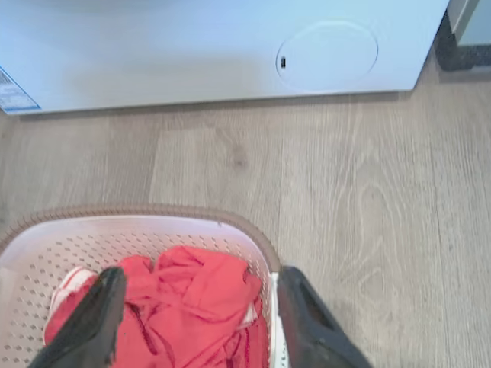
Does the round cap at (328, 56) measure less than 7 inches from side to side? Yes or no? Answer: Yes.
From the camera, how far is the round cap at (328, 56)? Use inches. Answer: 16.7 inches.
